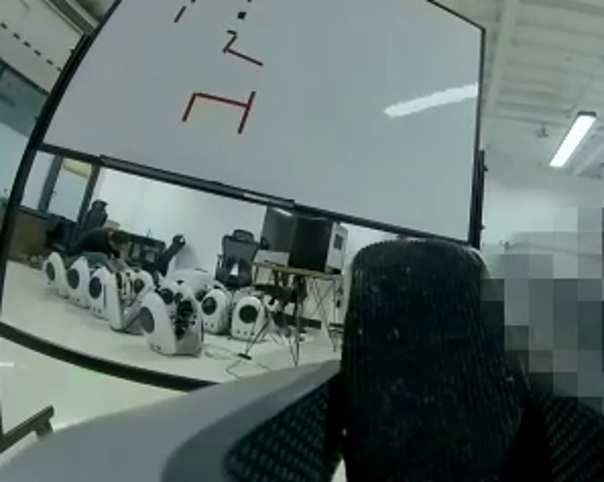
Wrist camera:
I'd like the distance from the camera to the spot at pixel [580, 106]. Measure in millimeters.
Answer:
approx. 2178 mm
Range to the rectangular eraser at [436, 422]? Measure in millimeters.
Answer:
approx. 88 mm
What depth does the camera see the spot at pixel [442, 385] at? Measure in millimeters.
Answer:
approx. 91 mm
